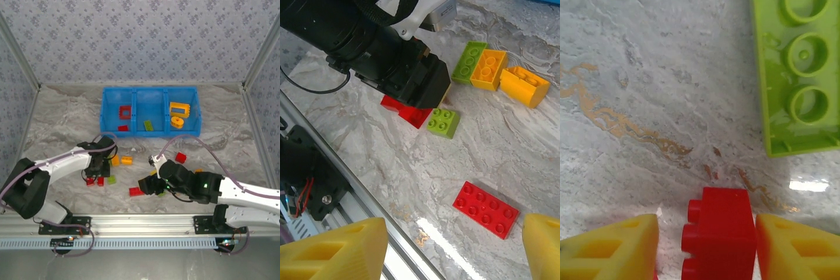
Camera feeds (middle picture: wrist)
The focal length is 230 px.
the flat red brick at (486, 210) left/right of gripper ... Right.
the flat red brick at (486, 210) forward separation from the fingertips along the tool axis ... 4 in.
